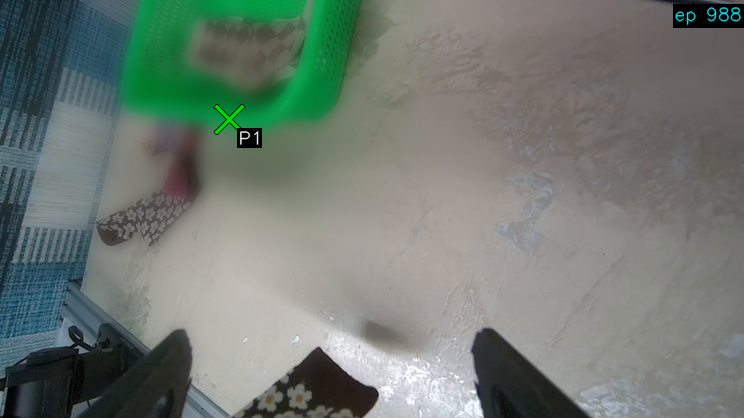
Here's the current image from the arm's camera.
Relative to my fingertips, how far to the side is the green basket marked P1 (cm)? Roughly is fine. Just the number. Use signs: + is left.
10
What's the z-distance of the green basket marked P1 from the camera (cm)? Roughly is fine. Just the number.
30
